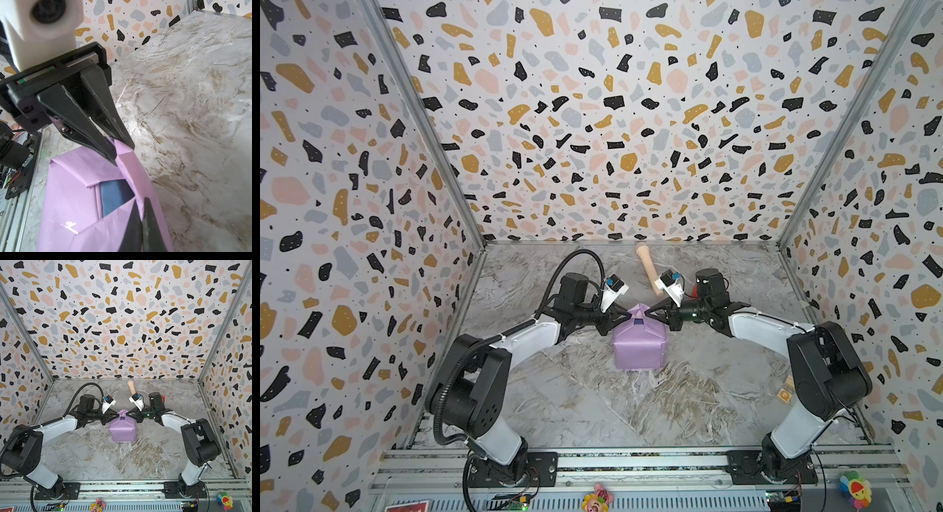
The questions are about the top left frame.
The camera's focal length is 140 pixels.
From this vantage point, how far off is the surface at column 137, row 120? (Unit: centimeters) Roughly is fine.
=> The depth is 34 cm.
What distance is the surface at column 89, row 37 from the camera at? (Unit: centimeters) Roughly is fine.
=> It's roughly 58 cm from the lens.
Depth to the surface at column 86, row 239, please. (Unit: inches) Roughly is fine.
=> 4 in from the camera.
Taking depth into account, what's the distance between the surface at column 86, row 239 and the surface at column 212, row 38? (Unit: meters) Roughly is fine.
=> 0.50 m or so.
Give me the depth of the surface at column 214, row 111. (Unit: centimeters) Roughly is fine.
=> 25 cm, roughly.
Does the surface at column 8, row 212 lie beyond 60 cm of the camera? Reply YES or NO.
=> NO
